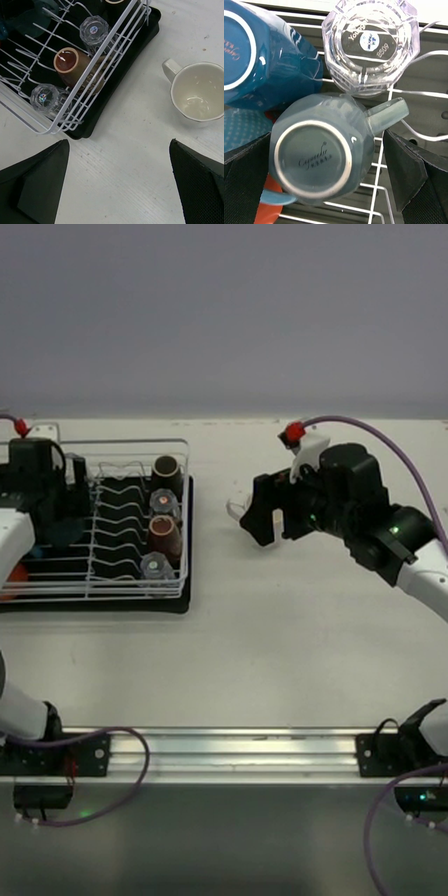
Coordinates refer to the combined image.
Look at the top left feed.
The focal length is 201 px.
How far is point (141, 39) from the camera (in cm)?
37.7
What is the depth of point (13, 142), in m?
0.460
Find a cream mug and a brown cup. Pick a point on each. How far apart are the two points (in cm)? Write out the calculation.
Cream mug: at (201, 94), depth ≈ 33.8 cm
Brown cup: at (70, 63), depth ≈ 29.1 cm
Gap across the image ≈ 21.4 cm
Depth gap = 33.8 - 29.1 = 4.7 cm
Straight-line distance = √(gap across the image² + depth gap²) = √(21.4² + 4.7²) = 21.9 cm
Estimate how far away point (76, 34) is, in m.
0.413
